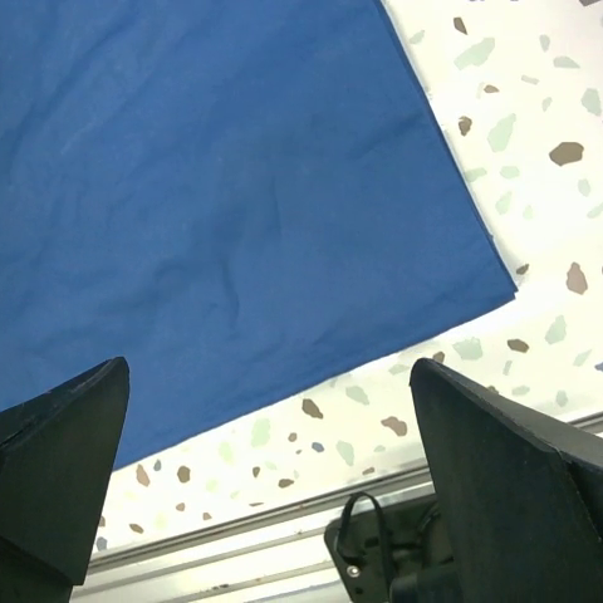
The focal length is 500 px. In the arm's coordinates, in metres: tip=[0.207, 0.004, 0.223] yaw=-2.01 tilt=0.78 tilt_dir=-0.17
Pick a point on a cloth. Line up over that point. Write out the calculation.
Cloth: at (209, 191)
Going straight down, the gripper lands at: (348, 296)
Error right in the picture ~ -0.101 m
Error up in the picture ~ 0.076 m
Picture right, in the arm's axes = (cos(yaw), sin(yaw)) = (cos(-2.01), sin(-2.01)) = (-0.425, -0.905)
Picture up, in the arm's axes = (-sin(yaw), cos(yaw)) = (0.905, -0.425)
Move = error right * picture right + error up * picture up = -0.101 * (-0.425, -0.905) + 0.076 * (0.905, -0.425) = (0.112, 0.059) m
Goal = tip + move = (0.207, 0.004) + (0.112, 0.059) = (0.319, 0.063) m
Length of the move = sqrt(0.112**2 + 0.059**2) = 0.127 m
Lined up before the move (within 0.02 m)? 0.127 >= 0.02, so no
